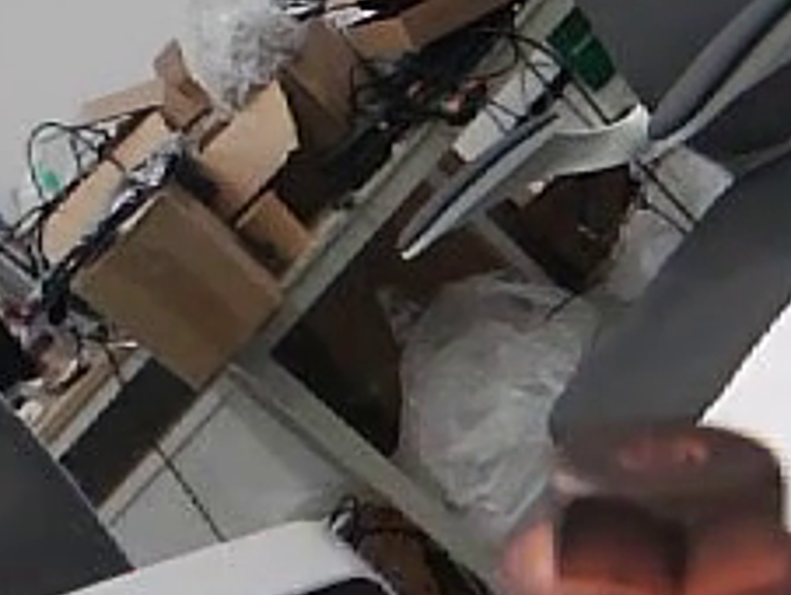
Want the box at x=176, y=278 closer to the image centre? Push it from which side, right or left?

left

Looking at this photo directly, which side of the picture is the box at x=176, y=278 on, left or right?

left

